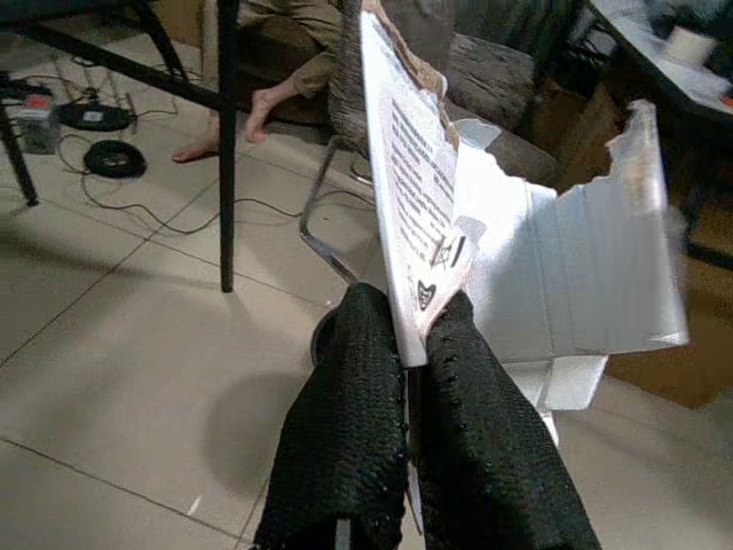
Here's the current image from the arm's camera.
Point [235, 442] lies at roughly 84.1 cm from the camera.
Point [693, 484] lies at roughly 95.9 cm from the camera.
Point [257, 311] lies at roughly 105.6 cm from the camera.
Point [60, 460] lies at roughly 77.3 cm from the camera.
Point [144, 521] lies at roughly 72.9 cm from the camera.
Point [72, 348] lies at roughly 90.1 cm from the camera.
